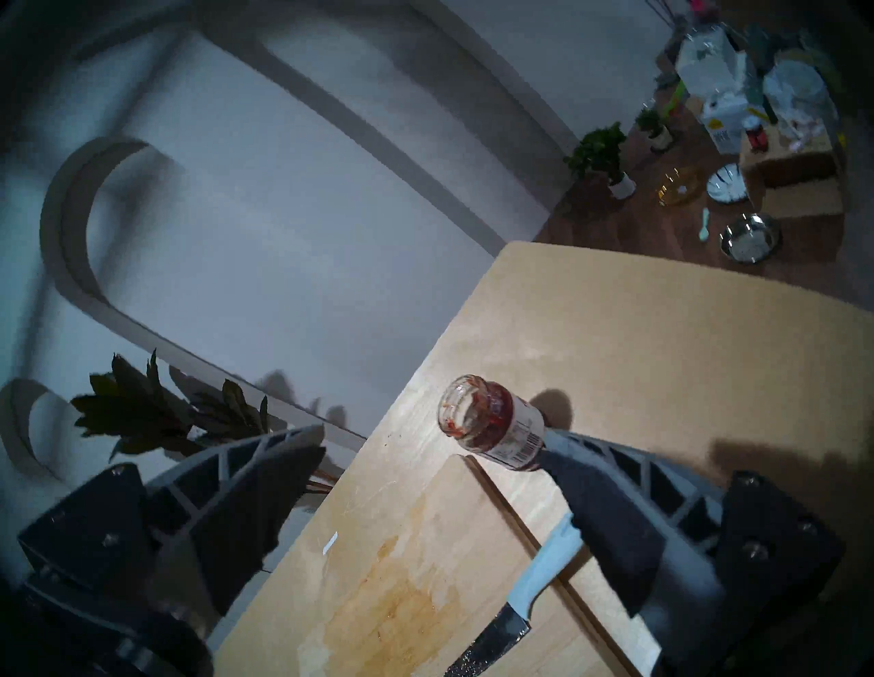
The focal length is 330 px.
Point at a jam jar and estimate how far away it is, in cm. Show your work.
Position in the image: (494, 426)
Opposite edges: (479, 454), (509, 390)
Apparent span = √((509 - 479)² + (454 - 390)²) = 71 px
Physical span ≈ 5.2 cm
Depth = focal length · physical span / apparent span = 330 · 5.2 / 71 = 24.2 cm
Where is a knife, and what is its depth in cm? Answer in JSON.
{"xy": [544, 575], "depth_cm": 19.1}
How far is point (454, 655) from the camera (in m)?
0.210
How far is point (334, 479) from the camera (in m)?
1.783
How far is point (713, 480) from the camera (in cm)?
16.5
